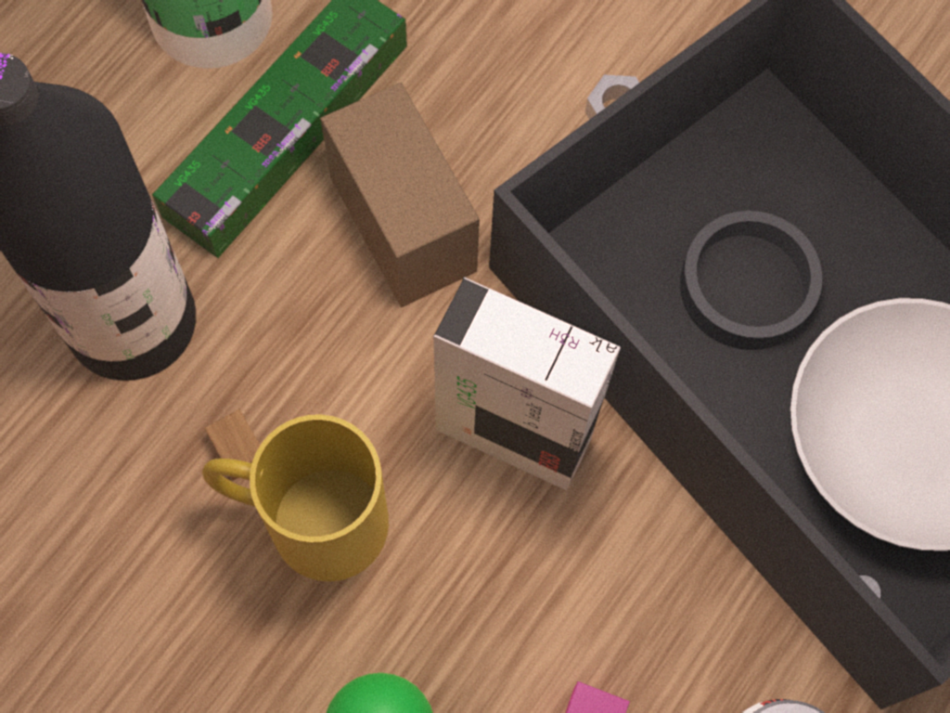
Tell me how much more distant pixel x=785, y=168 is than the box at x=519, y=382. about 22.6 centimeters
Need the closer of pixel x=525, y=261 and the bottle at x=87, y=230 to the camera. the bottle at x=87, y=230
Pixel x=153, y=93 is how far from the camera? about 105.2 centimeters
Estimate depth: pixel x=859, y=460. about 96.2 centimeters
